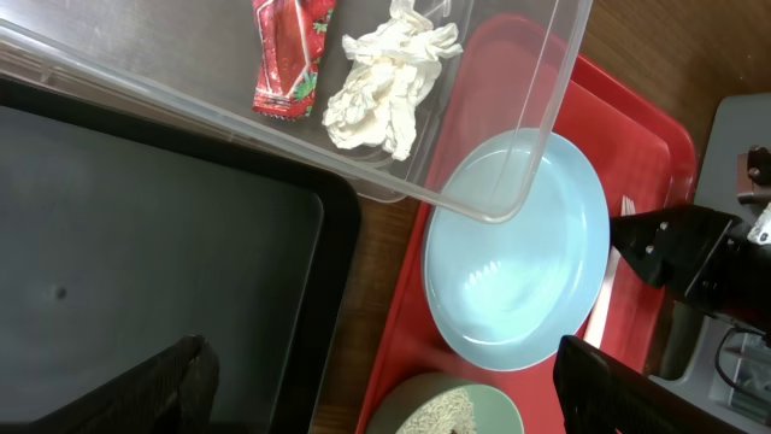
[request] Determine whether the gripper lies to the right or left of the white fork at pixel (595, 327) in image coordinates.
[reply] Left.
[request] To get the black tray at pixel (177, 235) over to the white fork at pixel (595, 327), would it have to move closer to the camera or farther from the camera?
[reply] Farther.
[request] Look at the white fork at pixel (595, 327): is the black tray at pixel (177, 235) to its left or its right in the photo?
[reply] Left.
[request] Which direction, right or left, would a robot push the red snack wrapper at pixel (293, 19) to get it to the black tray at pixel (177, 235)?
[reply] Left.
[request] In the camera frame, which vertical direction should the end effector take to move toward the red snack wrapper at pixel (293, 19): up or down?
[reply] Up.
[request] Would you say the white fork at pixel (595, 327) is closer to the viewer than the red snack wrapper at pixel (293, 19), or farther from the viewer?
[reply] Farther.
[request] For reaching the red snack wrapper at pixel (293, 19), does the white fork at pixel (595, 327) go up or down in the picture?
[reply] Up.
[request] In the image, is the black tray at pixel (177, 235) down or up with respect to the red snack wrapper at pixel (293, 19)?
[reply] Down.
